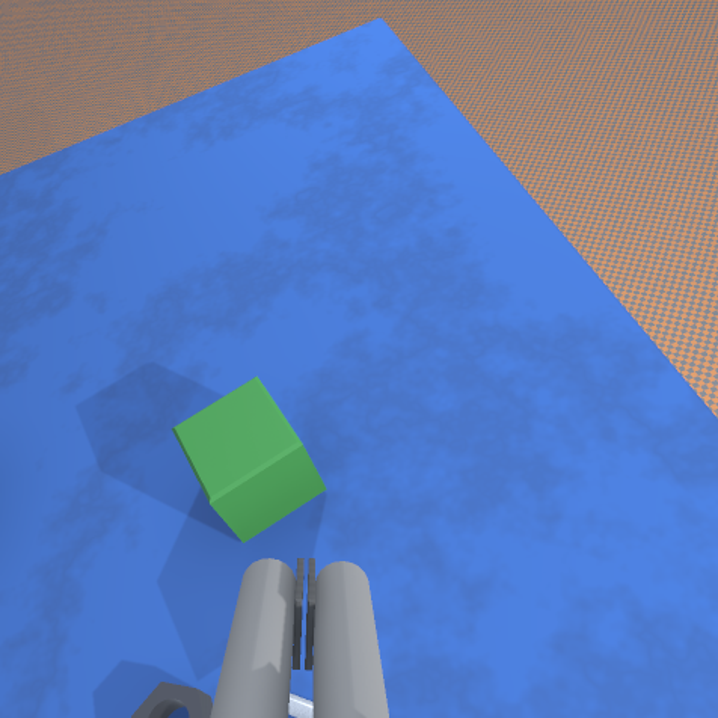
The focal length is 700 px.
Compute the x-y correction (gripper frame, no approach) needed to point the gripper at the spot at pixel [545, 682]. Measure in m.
0.079 metres right, 0.074 metres down

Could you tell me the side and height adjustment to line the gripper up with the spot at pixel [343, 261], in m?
0.016 metres right, 0.064 metres up

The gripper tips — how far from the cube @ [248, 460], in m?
approx. 0.126 metres

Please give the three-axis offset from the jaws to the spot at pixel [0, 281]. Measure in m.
0.199 metres left, 0.051 metres up, 0.310 metres forward

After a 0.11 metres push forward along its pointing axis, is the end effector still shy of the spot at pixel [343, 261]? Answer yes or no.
yes

